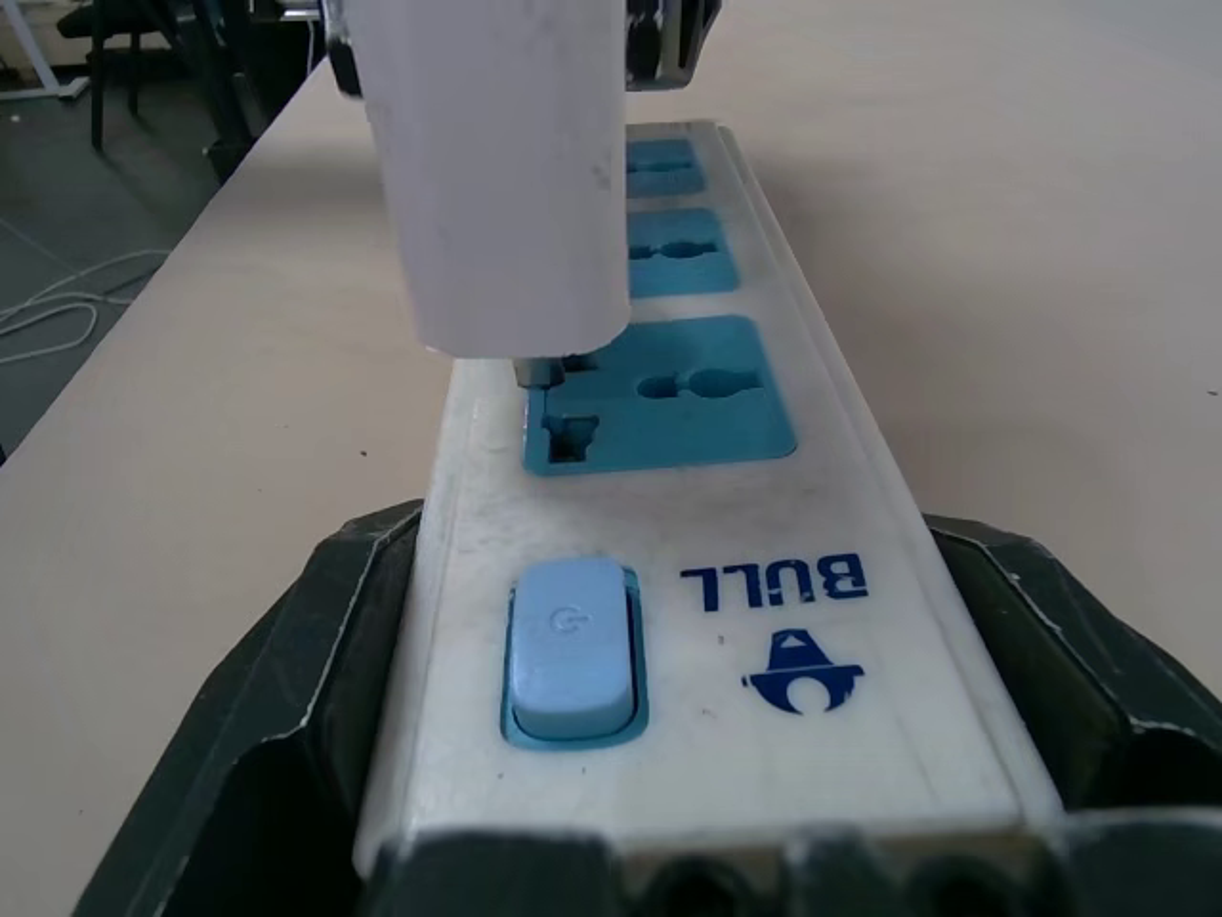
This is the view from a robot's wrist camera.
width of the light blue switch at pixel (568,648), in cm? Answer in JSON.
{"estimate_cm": 1.1}

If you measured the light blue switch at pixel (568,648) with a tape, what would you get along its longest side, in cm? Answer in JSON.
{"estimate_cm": 1.7}

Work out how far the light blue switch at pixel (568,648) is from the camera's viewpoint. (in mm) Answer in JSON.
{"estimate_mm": 66}

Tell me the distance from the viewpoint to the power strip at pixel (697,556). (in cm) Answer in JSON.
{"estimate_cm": 7.5}

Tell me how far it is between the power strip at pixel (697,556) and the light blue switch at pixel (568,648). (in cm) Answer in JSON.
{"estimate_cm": 1.7}

